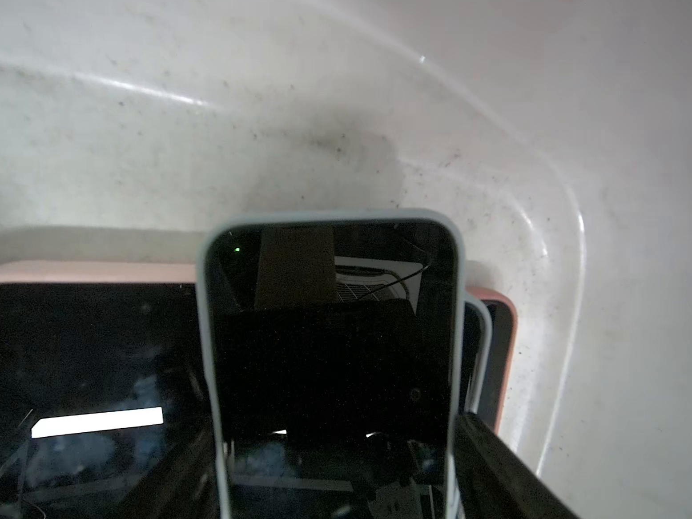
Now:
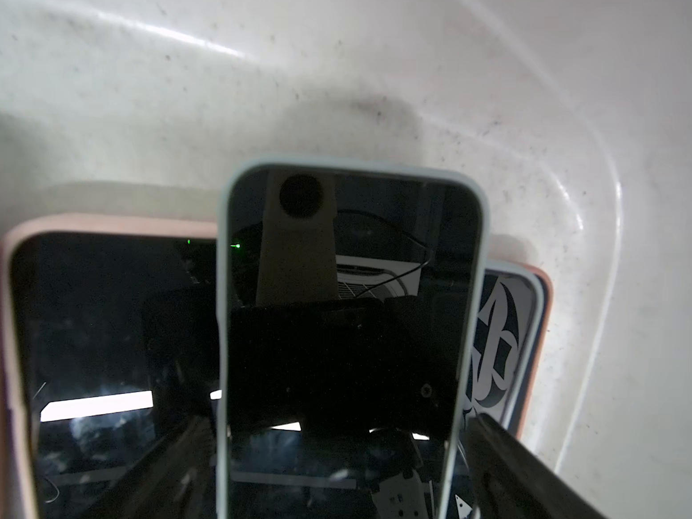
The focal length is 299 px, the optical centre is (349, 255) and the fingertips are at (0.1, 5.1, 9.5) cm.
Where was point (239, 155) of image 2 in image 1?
[199, 195]
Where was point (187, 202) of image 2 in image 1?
[146, 243]
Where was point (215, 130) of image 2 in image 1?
[173, 171]
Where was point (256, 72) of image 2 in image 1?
[212, 115]
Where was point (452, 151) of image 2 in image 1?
[415, 183]
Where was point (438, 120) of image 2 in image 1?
[399, 154]
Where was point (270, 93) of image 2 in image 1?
[227, 134]
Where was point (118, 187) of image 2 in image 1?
[74, 231]
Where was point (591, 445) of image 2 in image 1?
[564, 468]
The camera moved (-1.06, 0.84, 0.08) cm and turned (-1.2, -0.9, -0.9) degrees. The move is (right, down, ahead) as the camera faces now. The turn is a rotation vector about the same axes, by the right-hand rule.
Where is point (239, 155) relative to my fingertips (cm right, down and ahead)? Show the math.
Match in image 1: (199, 195)
Lens distortion: small
With the camera's turn undone = (199, 195) rotated by (1.2, 0.9, 0.9) degrees = (205, 187)
Shift in x = 205 − 239 = -34 px
Pixels from centre = 205 − 349 = -144 px
Depth = (focal length × move right − pixels from centre × move ahead) ÷ shift = (299 × (-1.06) − (-144) × 0.08) ÷ (-34) = (-316.94 − (-11.52)) ÷ (-34) = -305.42 ÷ (-34) = 9.0 cm
Right of the camera ≈ -3.3 cm
Down from the camera ≈ -2.8 cm
From the fingertips = (right, down, depth) − fingertips = (-3.3, -2.8, 9.0) − (0.1, 5.1, 9.5) = (-3.4, -7.9, -0.5) cm
Would closing now pinch that exact spot? no
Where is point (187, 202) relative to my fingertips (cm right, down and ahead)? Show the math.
Match in image 1: (146, 243)
Lens distortion: small
With the camera's turn undone = (146, 243) rotated by (1.2, 0.9, 0.9) degrees = (153, 234)
Shift in x = 153 − 187 = -34 px
Pixels from centre = 153 − 349 = -196 px
Depth = (focal length × move right − pixels from centre × move ahead) ÷ shift = (299 × (-1.06) − (-196) × 0.08) ÷ (-34) = (-316.94 − (-15.68)) ÷ (-34) = -301.26 ÷ (-34) = 8.9 cm
Right of the camera = (x − centre x) × depth ÷ focal length = (187 − 349) × 8.9 ÷ 299 = -4.8 cm
Down from the camera = (y − centre y) × depth ÷ focal length = (202 − 255) × 8.9 ÷ 299 = -1.6 cm
From the fingertips = (right, down, depth) − fingertips = (-4.8, -1.6, 8.9) − (0.1, 5.1, 9.5) = (-4.9, -6.7, -0.6) cm
Would closing now pinch that exact spot? no
